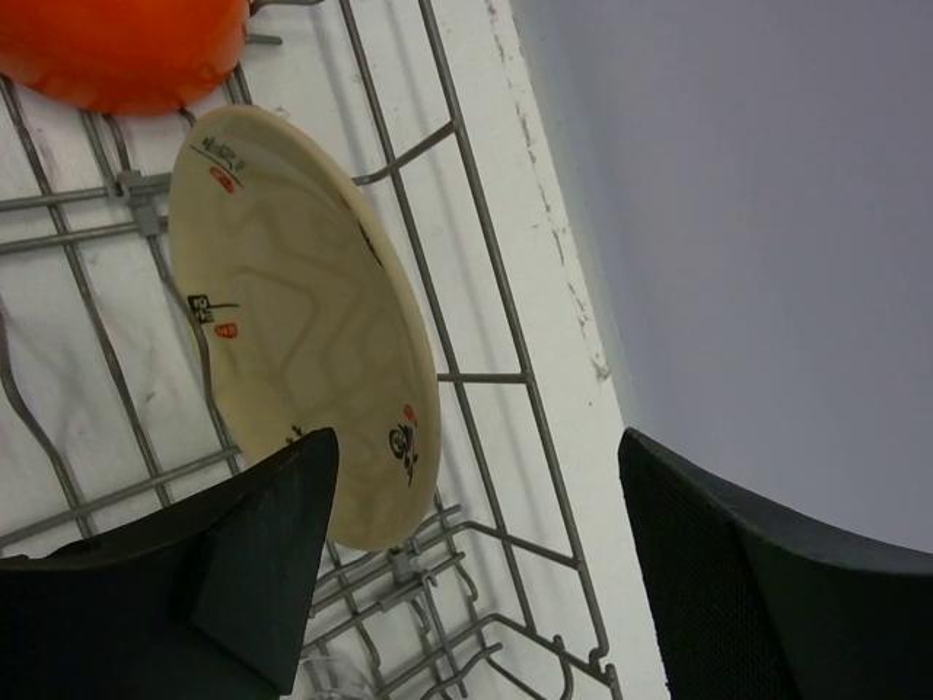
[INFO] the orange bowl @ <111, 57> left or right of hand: left
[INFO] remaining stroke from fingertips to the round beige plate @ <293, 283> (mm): 62
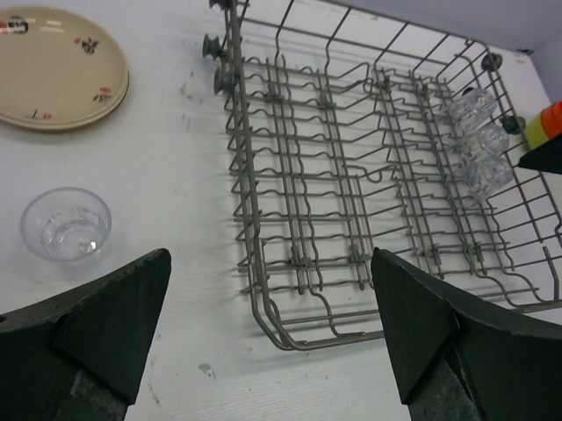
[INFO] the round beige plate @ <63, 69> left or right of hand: left
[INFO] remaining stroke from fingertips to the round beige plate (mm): 281
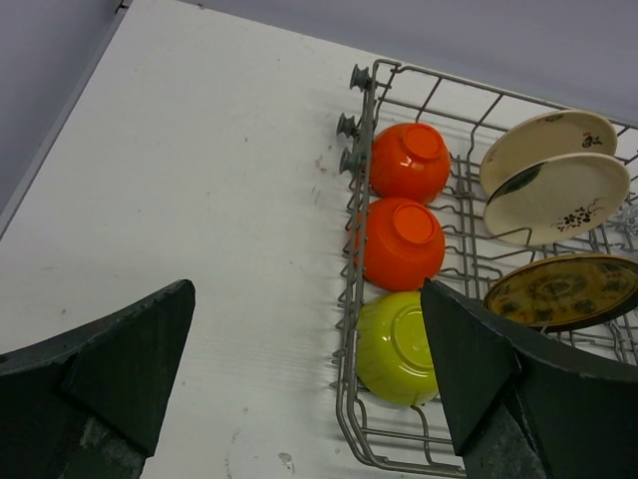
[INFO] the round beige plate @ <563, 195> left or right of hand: right
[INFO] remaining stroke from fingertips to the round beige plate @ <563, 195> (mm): 258
